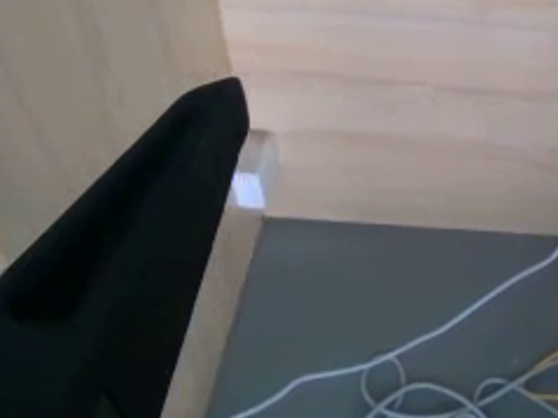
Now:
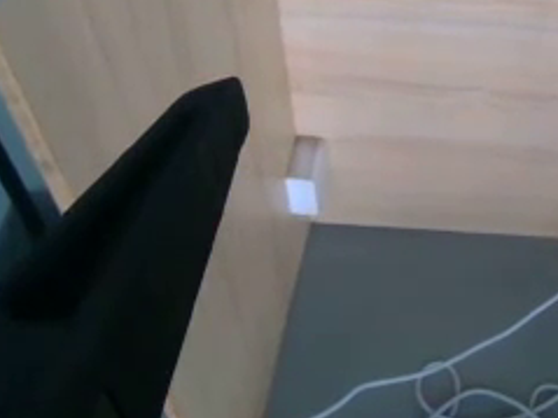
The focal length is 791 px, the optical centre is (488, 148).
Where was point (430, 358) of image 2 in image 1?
[375, 351]
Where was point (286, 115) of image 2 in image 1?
hidden
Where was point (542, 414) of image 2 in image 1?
[485, 408]
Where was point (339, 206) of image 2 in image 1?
[287, 200]
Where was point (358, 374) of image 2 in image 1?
[303, 367]
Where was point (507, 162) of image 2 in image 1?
[456, 156]
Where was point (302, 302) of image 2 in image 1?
[250, 295]
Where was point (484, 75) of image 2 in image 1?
[427, 69]
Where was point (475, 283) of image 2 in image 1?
[424, 277]
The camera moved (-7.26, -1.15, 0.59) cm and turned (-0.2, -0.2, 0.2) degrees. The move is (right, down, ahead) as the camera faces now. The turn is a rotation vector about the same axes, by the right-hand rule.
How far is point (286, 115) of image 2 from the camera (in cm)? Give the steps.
Same point in image 1: hidden, so can't triangulate
Estimated depth ≈ 103.2 cm
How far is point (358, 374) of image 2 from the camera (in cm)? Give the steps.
Same point in image 1: (303, 367)
Lens distortion: small
With the camera's turn undone = (303, 367) rotated by (0.2, 0.2, -0.2) degrees = (307, 364)
Parallax in x = 307 - 358 = -51 px
Pixels from centre = 307 - 488 = -181 px
Depth = (focal length × move right - pixels from centre × move ahead) / parallax = (791 × (-7.26) - (-181) × 0.59) / (-51) = (-5742.66 - (-106.79)) / (-51) = -5635.87 / (-51) = 110.5 cm
